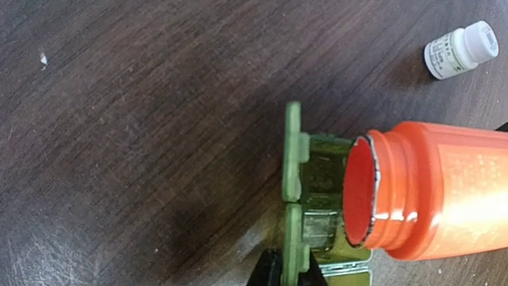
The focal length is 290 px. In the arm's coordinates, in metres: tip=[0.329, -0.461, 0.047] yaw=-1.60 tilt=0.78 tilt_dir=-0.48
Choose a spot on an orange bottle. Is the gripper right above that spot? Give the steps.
Orange bottle: at (434, 191)
Spot straight below the gripper: (258, 243)
Offset right in the image: about 0.032 m
Offset up in the image: about 0.024 m
Image right, in the arm's axes = (cos(yaw), sin(yaw)) = (cos(-1.60), sin(-1.60)) = (-0.029, -1.000)
Image up, in the arm's axes = (-sin(yaw), cos(yaw)) = (1.000, -0.029)
Move = offset right * image right + offset up * image up = 0.032 * (-0.029, -1.000) + 0.024 * (1.000, -0.029) = (0.023, -0.033) m
New position = tip + move = (0.329, -0.461) + (0.023, -0.033) = (0.352, -0.494) m
Length of the move = sqrt(0.023^2 + (-0.033)^2) = 0.040 m
Lined up (within 0.02 m)? 0.040 >= 0.02, so no
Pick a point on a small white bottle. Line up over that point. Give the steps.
Small white bottle: at (468, 47)
Spot straight below the gripper: (258, 243)
Offset right in the image: about 0.124 m
Offset up in the image: about 0.108 m
Image right, in the arm's axes = (cos(yaw), sin(yaw)) = (cos(-1.60), sin(-1.60)) = (-0.029, -1.000)
Image up, in the arm's axes = (-sin(yaw), cos(yaw)) = (1.000, -0.029)
Move = offset right * image right + offset up * image up = 0.124 * (-0.029, -1.000) + 0.108 * (1.000, -0.029) = (0.104, -0.127) m
New position = tip + move = (0.329, -0.461) + (0.104, -0.127) = (0.433, -0.588) m
Length of the move = sqrt(0.104^2 + (-0.127)^2) = 0.164 m
Lined up before moving (within 0.02 m)? 0.164 >= 0.02, so no
